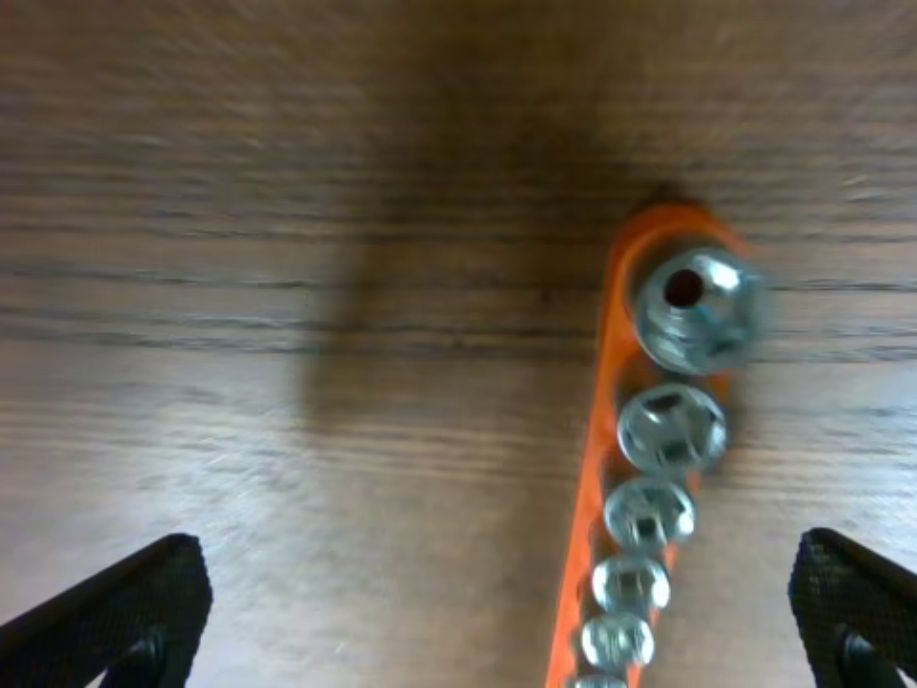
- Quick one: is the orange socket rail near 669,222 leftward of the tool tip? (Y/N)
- N
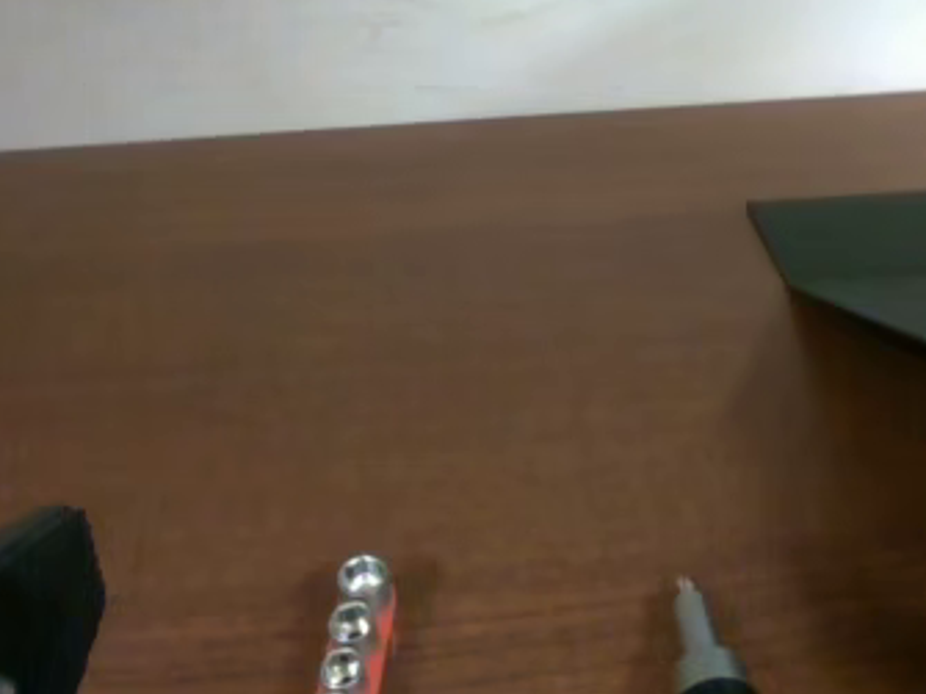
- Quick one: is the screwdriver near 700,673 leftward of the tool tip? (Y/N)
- N
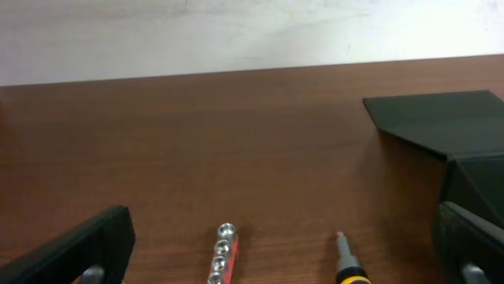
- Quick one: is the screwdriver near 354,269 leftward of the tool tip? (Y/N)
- N
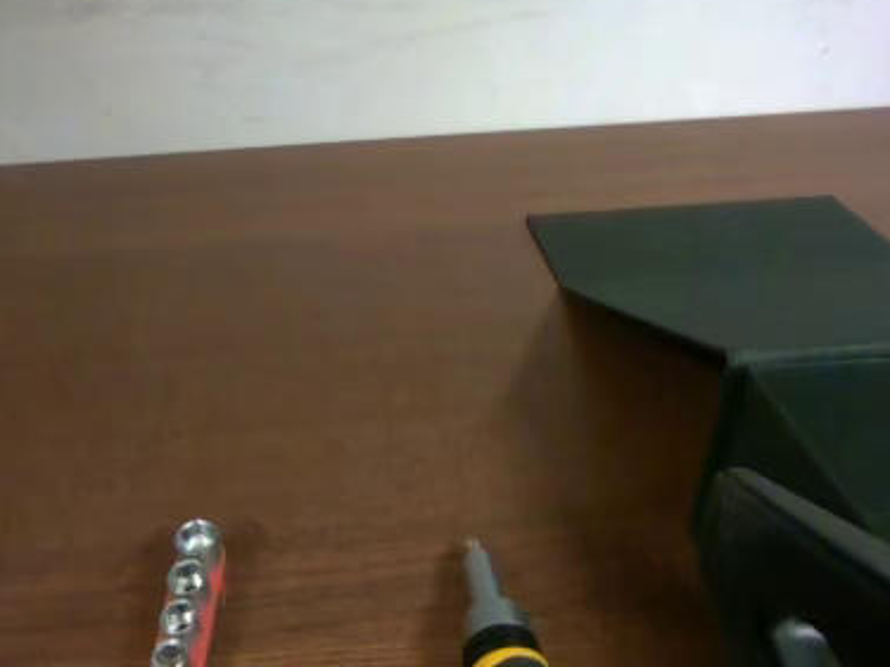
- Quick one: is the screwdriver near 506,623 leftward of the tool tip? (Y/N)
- N
